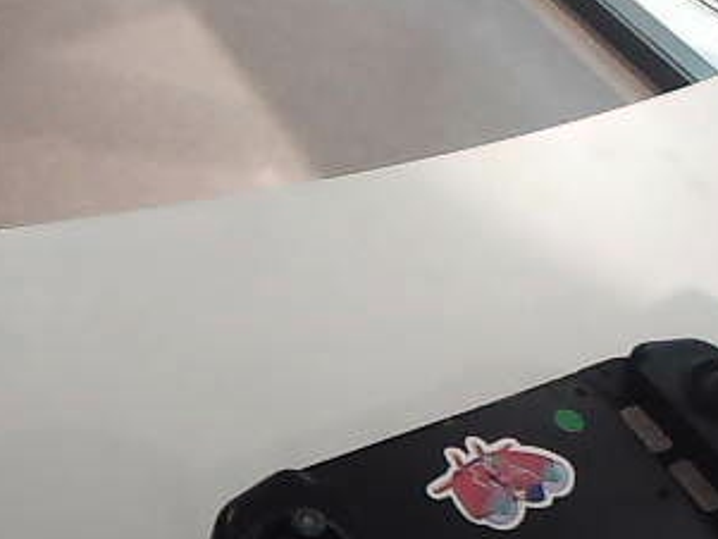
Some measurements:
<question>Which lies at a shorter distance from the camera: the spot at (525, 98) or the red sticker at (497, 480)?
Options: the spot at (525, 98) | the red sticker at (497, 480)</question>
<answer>the red sticker at (497, 480)</answer>
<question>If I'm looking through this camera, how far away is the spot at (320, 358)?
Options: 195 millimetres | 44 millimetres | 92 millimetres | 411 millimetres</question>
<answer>411 millimetres</answer>
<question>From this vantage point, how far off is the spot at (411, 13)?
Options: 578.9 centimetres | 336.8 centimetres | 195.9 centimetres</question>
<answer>195.9 centimetres</answer>
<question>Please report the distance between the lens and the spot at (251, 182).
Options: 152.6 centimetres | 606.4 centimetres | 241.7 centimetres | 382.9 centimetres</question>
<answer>152.6 centimetres</answer>
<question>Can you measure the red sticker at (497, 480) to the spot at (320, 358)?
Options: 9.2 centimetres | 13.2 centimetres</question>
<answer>9.2 centimetres</answer>
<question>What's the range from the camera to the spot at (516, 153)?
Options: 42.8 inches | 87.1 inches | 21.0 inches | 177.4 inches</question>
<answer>21.0 inches</answer>
